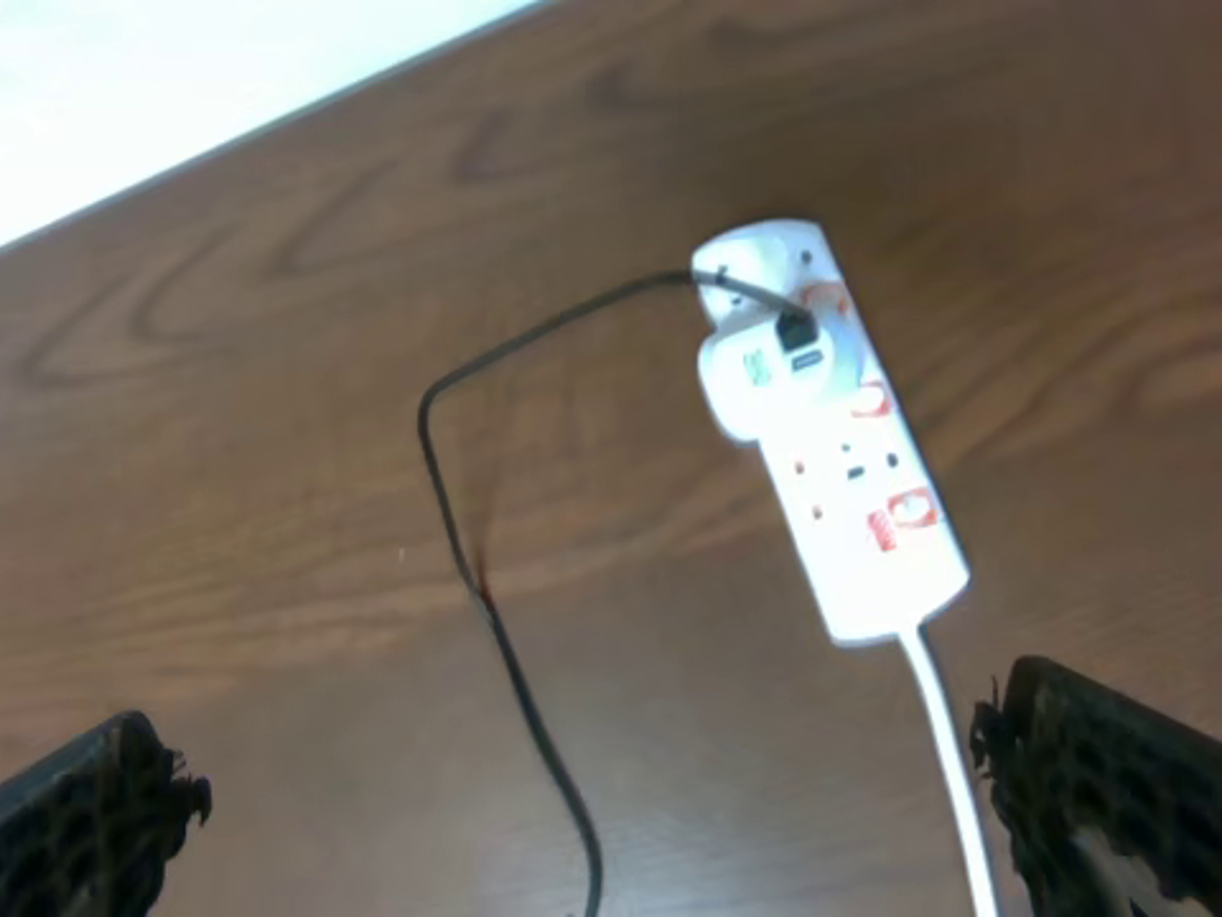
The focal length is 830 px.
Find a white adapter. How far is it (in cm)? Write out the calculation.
Location: (795, 380)
Opposite edges: (815, 593), (952, 532)
Size in pixels = sqrt((952 - 815)^2 + (593 - 532)^2) = 150 px
Actual size: about 6.7 cm
Depth = focal length * actual size / size in pixels = 830 * 6.7 / 150 = 37.1 cm
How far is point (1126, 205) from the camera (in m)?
0.398
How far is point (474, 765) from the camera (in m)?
0.424
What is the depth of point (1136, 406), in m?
0.378
